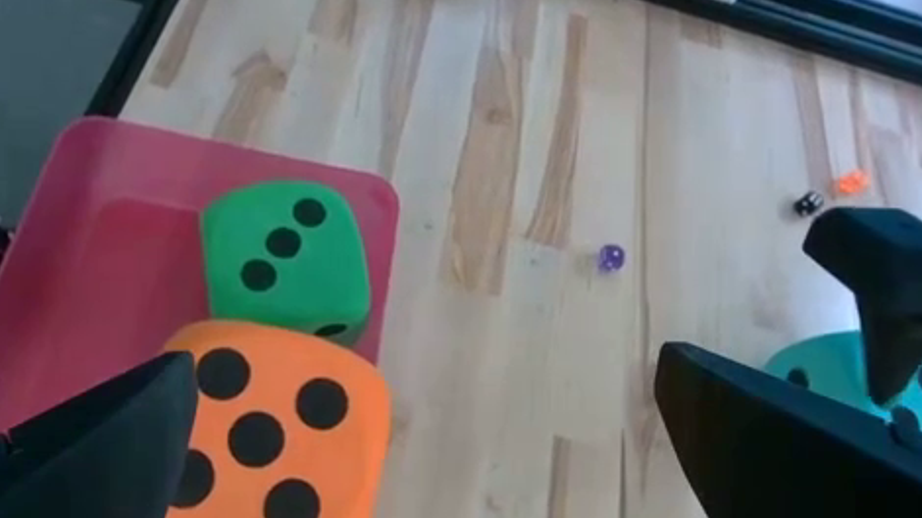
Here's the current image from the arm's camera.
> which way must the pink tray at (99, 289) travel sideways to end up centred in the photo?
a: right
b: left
a: right
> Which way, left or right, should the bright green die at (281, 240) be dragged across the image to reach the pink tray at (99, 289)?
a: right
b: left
b: left
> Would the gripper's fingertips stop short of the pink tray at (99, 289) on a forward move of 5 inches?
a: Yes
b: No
a: Yes
